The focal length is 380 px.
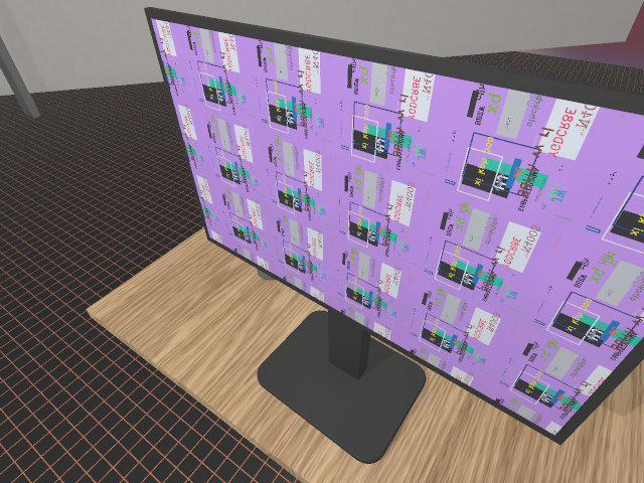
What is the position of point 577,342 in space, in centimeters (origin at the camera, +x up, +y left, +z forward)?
(-7.9, -19.8, 29.8)

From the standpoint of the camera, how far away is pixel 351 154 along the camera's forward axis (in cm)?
33.5

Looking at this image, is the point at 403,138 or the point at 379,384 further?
the point at 379,384

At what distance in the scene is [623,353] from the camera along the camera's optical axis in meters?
0.279

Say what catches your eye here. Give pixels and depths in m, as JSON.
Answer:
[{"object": "monitor", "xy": [418, 220], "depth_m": 0.329}]

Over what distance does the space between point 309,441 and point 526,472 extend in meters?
0.280

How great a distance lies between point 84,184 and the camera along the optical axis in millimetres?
2375

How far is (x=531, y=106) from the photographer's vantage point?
230mm

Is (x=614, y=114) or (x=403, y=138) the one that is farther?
(x=403, y=138)

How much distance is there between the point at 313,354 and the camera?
60.9 cm

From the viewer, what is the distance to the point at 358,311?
18.02 inches

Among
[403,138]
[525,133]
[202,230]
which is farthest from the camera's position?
[202,230]

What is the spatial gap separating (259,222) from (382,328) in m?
0.200

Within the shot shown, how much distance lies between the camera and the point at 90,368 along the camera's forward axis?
4.632ft

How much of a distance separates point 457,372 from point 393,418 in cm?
17.0

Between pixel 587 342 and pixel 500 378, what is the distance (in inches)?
3.98

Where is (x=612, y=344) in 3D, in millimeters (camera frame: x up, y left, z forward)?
(-76, -213, 281)

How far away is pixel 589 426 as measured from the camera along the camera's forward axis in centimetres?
53.0
